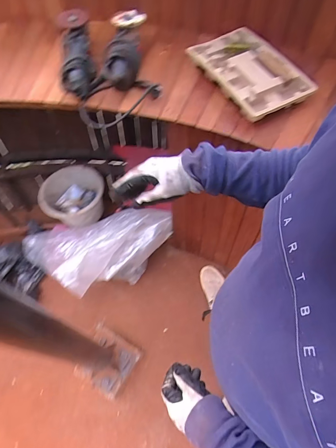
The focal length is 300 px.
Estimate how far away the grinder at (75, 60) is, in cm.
81.0
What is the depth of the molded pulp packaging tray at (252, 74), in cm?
78.4
